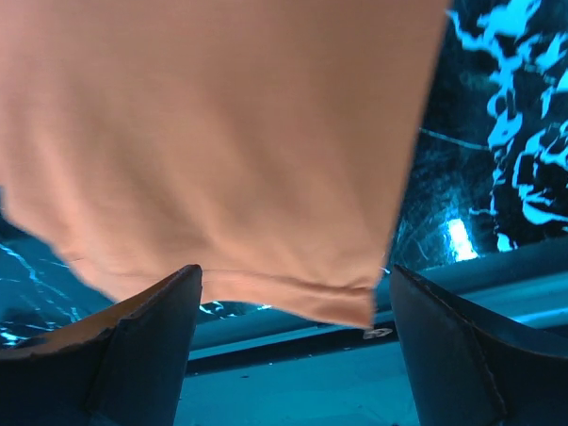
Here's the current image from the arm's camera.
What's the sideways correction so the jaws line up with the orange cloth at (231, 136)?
left 2.3 centimetres
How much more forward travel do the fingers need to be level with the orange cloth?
roughly 3.2 centimetres
